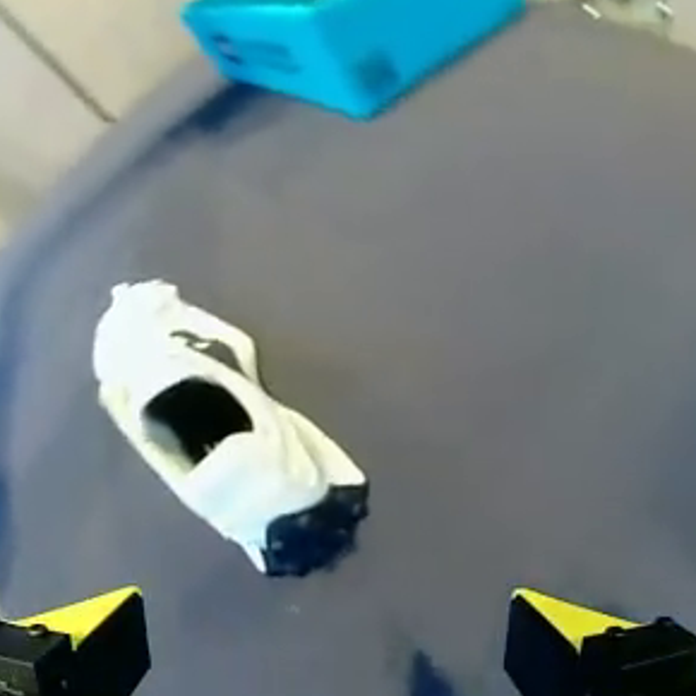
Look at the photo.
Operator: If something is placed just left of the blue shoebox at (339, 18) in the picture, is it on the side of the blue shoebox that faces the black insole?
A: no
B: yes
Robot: B
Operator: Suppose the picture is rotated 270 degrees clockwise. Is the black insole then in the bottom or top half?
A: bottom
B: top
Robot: A
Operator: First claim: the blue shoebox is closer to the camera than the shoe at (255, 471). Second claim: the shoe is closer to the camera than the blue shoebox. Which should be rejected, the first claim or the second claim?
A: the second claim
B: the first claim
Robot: B
